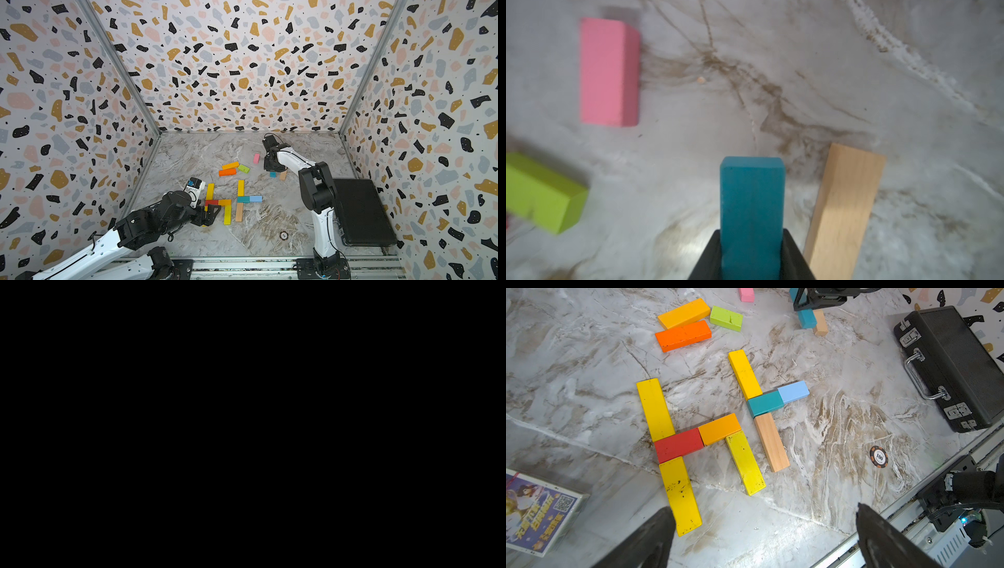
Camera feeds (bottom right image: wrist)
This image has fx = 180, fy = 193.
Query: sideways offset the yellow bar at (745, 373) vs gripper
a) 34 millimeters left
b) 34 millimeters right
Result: a) 34 millimeters left
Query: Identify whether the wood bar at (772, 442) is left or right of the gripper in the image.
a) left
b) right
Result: b) right
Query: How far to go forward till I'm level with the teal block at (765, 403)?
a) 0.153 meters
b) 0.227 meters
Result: b) 0.227 meters
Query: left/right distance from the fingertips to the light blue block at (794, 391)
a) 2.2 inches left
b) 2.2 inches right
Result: b) 2.2 inches right
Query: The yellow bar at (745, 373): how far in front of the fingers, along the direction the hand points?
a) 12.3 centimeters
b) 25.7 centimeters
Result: b) 25.7 centimeters
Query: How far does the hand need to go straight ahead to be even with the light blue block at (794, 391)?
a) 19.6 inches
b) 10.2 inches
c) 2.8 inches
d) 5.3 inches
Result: b) 10.2 inches
